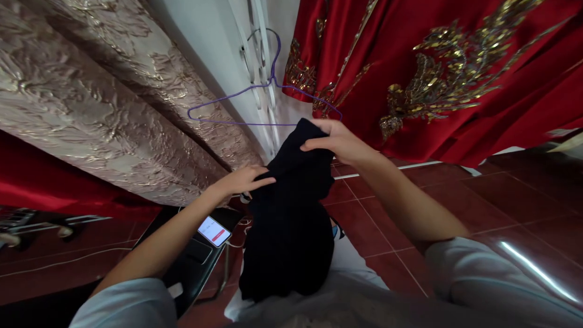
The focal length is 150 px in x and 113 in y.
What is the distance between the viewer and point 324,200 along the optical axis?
3.481ft

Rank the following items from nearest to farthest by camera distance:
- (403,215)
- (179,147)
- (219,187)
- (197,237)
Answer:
(403,215) → (219,187) → (179,147) → (197,237)

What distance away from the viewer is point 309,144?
0.218 metres

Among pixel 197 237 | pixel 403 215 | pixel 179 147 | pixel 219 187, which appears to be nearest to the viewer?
pixel 403 215

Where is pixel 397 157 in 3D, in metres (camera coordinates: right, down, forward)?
(0.253, -0.022, 0.388)

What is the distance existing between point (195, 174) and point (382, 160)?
0.503 metres

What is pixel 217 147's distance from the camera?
532 millimetres

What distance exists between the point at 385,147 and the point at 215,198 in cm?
42.8

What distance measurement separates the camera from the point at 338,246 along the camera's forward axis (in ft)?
1.322

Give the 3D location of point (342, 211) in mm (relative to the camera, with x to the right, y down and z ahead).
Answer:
(364, 459, 1127)

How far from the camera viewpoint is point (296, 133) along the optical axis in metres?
0.221

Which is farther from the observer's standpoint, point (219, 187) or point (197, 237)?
point (197, 237)

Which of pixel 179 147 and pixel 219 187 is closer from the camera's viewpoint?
pixel 219 187

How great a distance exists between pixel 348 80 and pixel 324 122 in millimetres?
242

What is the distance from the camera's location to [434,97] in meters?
0.281

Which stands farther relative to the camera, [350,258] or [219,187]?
[350,258]

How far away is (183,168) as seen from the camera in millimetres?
405

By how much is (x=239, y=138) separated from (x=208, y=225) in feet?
1.582

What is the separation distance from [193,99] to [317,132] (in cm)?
37.2

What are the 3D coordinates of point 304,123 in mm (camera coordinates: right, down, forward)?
(17, -76, 213)

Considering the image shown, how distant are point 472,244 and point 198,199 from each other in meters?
0.452

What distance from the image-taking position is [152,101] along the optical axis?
34.1 centimetres

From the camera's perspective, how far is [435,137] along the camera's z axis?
0.323 m
